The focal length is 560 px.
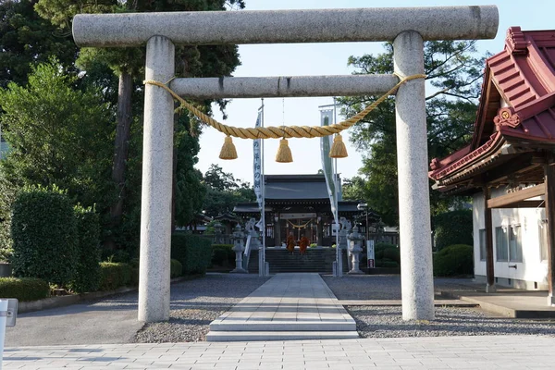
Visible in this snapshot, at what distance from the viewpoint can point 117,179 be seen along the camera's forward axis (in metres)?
18.3

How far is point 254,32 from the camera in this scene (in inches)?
349

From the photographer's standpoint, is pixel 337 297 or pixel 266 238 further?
pixel 266 238

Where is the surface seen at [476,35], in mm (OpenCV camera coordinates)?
(3101, -2324, 8758)

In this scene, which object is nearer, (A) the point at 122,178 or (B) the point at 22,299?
(B) the point at 22,299

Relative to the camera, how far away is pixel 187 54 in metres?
17.9

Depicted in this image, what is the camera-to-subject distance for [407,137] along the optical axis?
862 centimetres

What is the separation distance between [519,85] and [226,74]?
39.7 ft

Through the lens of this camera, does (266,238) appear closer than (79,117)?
No

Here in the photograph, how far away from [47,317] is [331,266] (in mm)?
21982

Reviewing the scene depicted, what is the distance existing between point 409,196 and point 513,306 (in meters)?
3.10

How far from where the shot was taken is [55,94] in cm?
1666

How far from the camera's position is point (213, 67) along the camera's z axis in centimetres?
2070

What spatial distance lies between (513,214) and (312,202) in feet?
68.7

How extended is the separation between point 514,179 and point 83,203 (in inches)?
480

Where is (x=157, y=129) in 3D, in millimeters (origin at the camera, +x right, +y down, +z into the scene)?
(-1885, -866, 8859)

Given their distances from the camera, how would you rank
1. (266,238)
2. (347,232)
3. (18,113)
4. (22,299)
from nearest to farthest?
(22,299) → (18,113) → (347,232) → (266,238)

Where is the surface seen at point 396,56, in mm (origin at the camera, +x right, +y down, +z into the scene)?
(1885, -2032, 8930)

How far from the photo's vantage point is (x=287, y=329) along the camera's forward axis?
7902 millimetres

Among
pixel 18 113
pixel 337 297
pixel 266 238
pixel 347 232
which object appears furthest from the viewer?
pixel 266 238

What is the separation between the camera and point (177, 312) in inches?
397

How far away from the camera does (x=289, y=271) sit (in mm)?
30922

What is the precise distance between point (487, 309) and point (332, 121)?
13631mm
